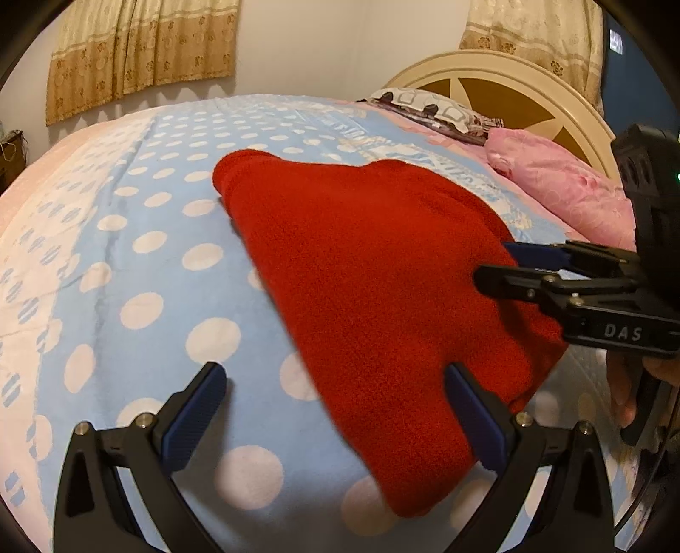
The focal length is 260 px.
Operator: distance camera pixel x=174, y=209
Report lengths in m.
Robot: 0.196 metres
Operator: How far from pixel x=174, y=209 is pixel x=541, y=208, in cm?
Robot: 70.8 centimetres
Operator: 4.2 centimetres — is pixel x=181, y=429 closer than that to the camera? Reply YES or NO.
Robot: NO
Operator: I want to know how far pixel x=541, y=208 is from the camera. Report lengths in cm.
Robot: 45.2 centimetres
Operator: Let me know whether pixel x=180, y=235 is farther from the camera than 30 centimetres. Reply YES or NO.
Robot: NO
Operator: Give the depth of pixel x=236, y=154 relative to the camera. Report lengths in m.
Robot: 0.203 metres
